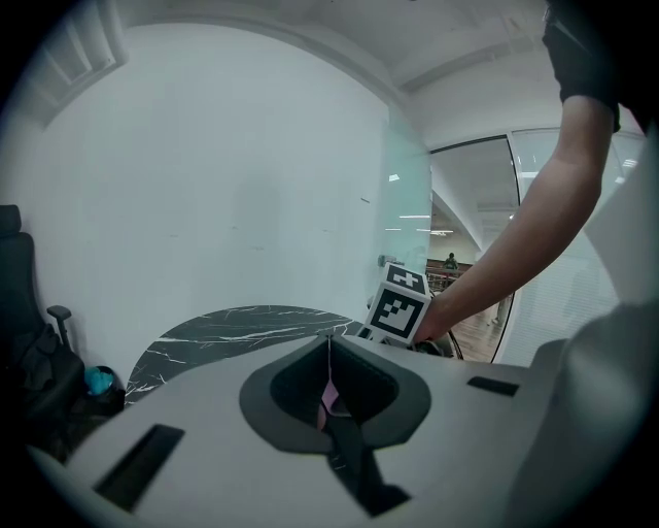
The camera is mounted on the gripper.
Checking: how far is the point at [323, 143] from the point at [440, 276], in cm? Format: JSON

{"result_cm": 406.5}

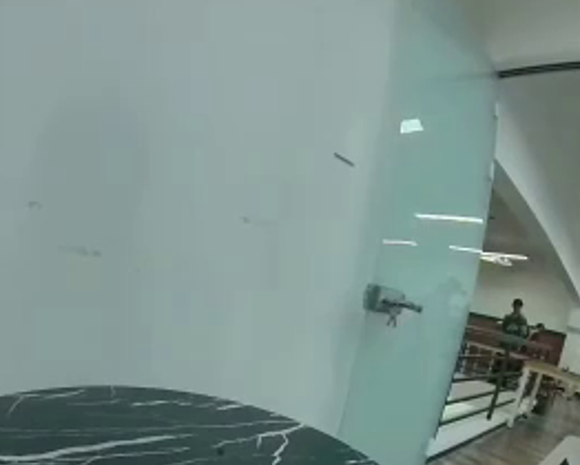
Checking: how far is the point at [525, 269] from the table at [60, 457], in cm? Format: JSON

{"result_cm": 525.5}

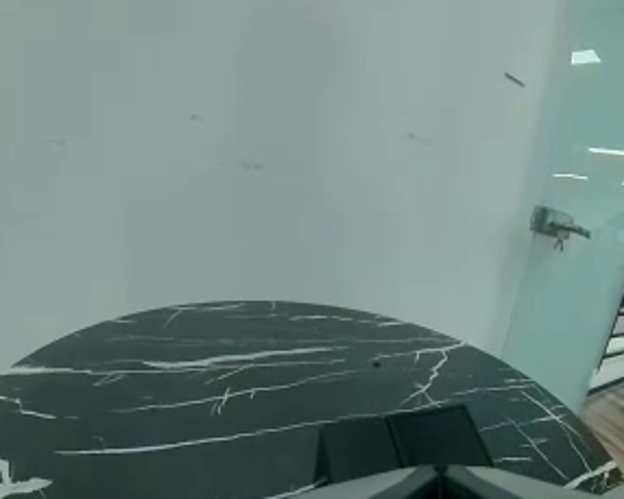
Checking: how far is the point at [278, 397] from the phone at [396, 439], in cm? Format: JSON

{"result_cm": 22.8}

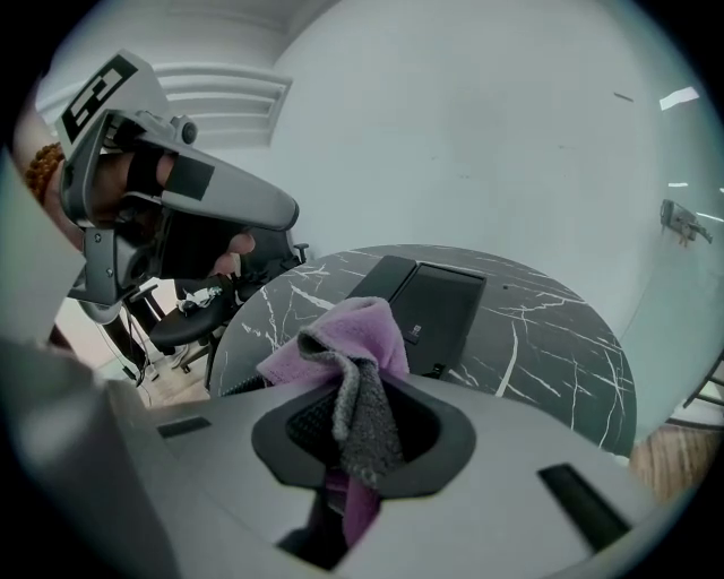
Checking: how far is the phone at [425, 300] from the point at [475, 146], in cm? Format: JSON

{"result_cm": 70.4}

